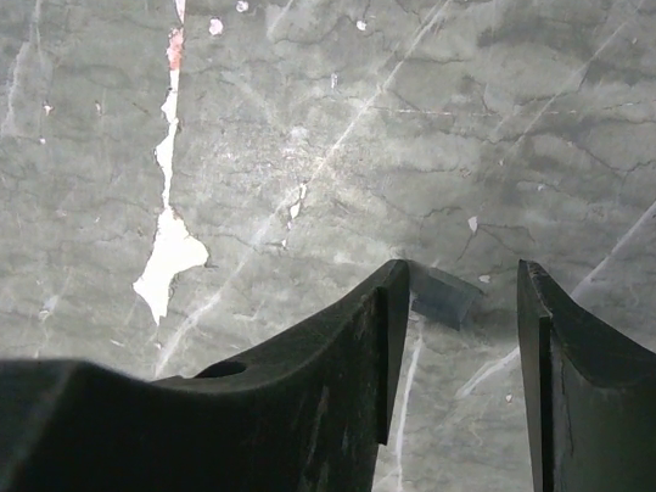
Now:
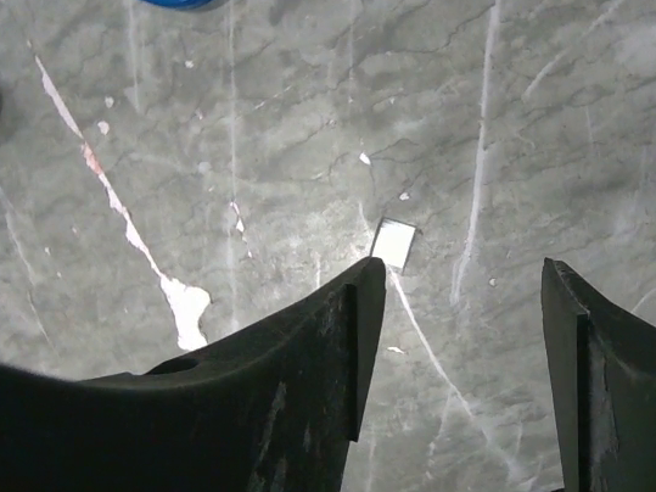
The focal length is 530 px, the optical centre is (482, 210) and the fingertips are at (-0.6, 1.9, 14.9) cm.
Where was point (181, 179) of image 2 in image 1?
[264, 130]
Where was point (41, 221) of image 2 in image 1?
[65, 75]
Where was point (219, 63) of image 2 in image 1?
[393, 46]
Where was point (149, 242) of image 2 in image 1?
[178, 169]
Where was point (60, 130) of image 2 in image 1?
out of view
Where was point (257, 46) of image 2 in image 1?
[445, 55]
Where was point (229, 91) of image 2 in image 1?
[383, 78]
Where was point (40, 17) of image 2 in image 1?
out of view
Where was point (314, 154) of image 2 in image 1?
[426, 189]
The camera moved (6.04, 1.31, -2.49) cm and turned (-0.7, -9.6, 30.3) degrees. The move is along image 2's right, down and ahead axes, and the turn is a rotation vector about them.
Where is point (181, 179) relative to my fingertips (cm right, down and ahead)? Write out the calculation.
In image 1: (264, 130)
Lens distortion: small
Without the rotation = (264, 130) rotated by (0.7, 9.6, -30.3) degrees = (347, 221)
Parallax in x = 347 - 181 = 166 px
Pixels from centre = 347 - 482 = -135 px
Depth = (focal length * move right - pixels from centre * move ahead) / parallax = (530 * 6.04 - (-135) * (-2.49)) / 166 = (3201.2 - 336.15) / 166 = 2865.05 / 166 = 17.3 cm
Right of the camera = (x - centre x) * depth / focal length = (181 - 482) * 17.3 / 530 = -9.8 cm
Down from the camera = (y - centre y) * depth / focal length = (179 - 210) * 17.3 / 530 = -1.0 cm
Offset = (right, down, depth) - fingertips = (-9.8, -1.0, 17.3) - (-0.6, 1.9, 14.9) = (-9.2, -2.9, 2.4) cm
Between the fingers? no
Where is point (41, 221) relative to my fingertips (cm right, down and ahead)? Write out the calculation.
In image 1: (65, 75)
Lens distortion: small
Without the rotation = (65, 75) rotated by (0.7, 9.6, -30.3) degrees = (179, 266)
Parallax in x = 179 - 41 = 138 px
Pixels from centre = 179 - 482 = -303 px
Depth = (focal length * move right - pixels from centre * move ahead) / parallax = (530 * 6.04 - (-303) * (-2.49)) / 138 = (3201.2 - 754.47) / 138 = 2446.73 / 138 = 17.7 cm
Right of the camera ≈ -14.9 cm
Down from the camera ≈ 0.4 cm
Offset = (right, down, depth) - fingertips = (-14.9, 0.4, 17.7) - (-0.6, 1.9, 14.9) = (-14.3, -1.5, 2.8) cm
Between the fingers? no
